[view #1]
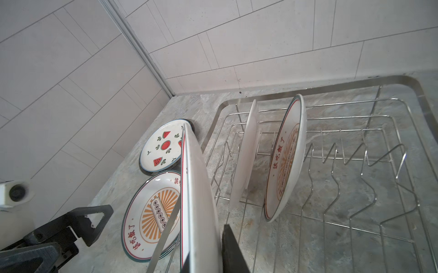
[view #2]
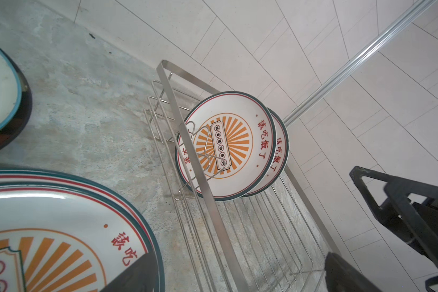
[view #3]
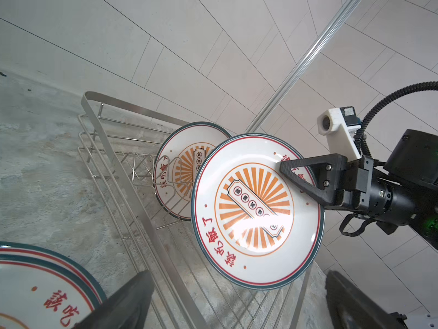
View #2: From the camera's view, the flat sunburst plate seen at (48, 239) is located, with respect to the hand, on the left.
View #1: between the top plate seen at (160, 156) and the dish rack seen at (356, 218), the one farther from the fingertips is the top plate.
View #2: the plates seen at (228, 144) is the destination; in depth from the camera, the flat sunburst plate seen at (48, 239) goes farther
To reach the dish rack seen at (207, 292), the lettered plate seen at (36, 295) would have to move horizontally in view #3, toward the right.
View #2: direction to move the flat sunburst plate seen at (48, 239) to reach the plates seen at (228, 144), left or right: right
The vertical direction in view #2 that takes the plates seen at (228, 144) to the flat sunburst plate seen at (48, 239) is down.
